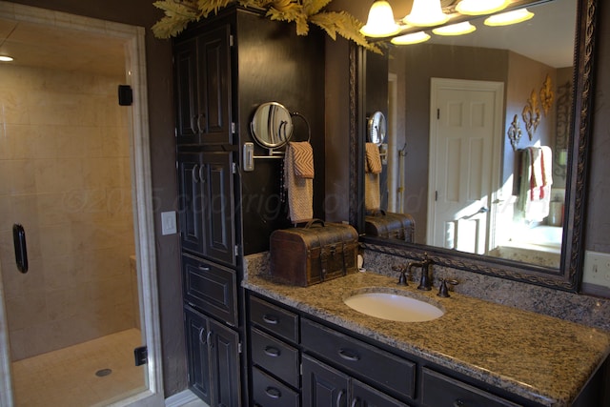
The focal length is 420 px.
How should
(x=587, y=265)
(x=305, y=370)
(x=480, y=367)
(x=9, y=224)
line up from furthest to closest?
(x=9, y=224), (x=305, y=370), (x=587, y=265), (x=480, y=367)

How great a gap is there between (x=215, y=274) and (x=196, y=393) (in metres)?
0.83

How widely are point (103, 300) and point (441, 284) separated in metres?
2.95

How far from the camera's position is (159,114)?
2334 mm

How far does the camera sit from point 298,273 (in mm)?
1934

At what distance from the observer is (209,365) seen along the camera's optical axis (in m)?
2.34

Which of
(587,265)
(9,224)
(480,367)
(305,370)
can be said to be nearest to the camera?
(480,367)

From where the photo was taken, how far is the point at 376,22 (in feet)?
5.99

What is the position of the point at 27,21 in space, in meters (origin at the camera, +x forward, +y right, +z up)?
(1.89, -1.26, 0.83)

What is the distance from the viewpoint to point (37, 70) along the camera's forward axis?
3.11 meters

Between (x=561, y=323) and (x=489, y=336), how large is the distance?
31 centimetres

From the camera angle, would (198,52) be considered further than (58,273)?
No

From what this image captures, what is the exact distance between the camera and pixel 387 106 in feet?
6.88

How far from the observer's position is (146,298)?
7.80ft

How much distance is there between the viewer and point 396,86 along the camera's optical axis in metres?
2.06

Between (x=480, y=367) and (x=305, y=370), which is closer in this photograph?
(x=480, y=367)

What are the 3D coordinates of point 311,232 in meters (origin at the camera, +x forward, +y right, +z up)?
(2.01, 0.03, -0.14)

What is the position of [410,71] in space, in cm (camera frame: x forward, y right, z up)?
(199, 51, 63)

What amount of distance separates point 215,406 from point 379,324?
4.40ft

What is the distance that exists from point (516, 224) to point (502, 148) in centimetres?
31

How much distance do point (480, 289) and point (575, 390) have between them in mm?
631

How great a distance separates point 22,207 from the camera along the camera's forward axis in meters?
3.09

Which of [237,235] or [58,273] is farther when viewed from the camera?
[58,273]
